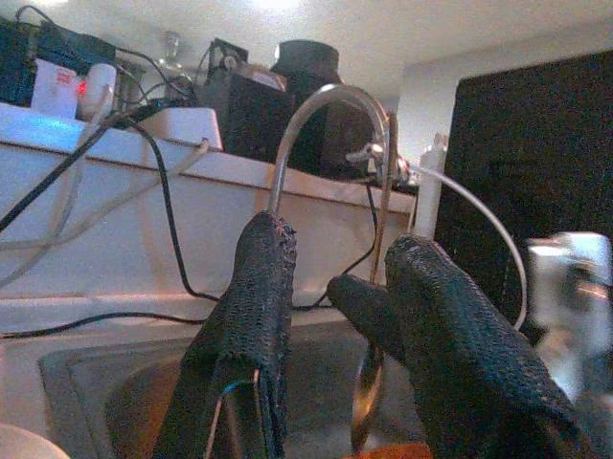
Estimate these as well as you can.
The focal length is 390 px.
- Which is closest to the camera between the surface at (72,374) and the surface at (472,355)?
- the surface at (472,355)
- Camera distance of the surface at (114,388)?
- about 360 mm
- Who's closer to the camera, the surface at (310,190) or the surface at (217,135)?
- the surface at (217,135)
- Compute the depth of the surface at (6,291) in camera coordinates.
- about 408 mm
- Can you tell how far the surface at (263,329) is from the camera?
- about 64 mm
